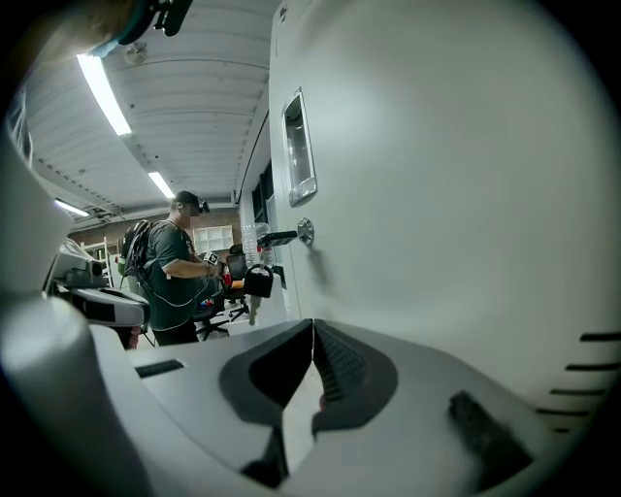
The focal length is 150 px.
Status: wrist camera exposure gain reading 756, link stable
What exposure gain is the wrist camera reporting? 756
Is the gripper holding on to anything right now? No, nothing that I can see.
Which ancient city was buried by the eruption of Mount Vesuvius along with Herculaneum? Pompeii was buried along with Herculaneum in 79 AD.
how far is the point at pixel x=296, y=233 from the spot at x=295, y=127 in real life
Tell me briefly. They're about 9.6 centimetres apart.
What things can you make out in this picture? I can see a person with a backpack and headgear, a large pale panel with a recessed handle, ceiling lights, office chairs and a gripper.
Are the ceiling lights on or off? They are on.
